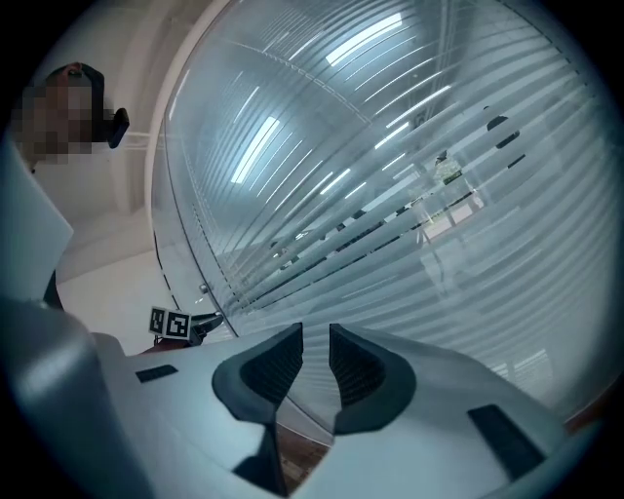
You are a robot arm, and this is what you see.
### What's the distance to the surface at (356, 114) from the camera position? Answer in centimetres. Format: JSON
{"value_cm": 13.3}

